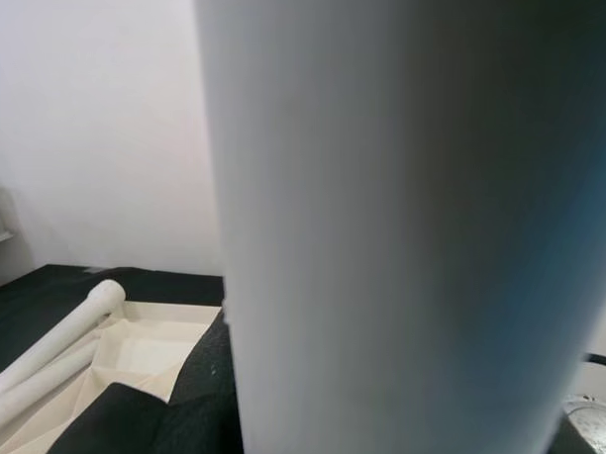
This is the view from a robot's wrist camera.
how far away is the spot at [122, 183] from the camera in this shot
(in inches) Number only.
30.8
Depth comparison between the spot at [19, 229] and the spot at [204, 61]: which is farther?
spot at [19, 229]
Estimate how far from the lens the spot at [145, 422] is. (in inches) Number only.
2.5
Please tell me whether the spot at [548, 236] or the spot at [215, 370] is farther from the camera.
spot at [215, 370]
In this picture, how far from the camera is the spot at [151, 426], in inches? Number only.
2.5
Give me the direct distance from the spot at [548, 236] to the spot at [215, 370]. (in inches) Number only.
2.2
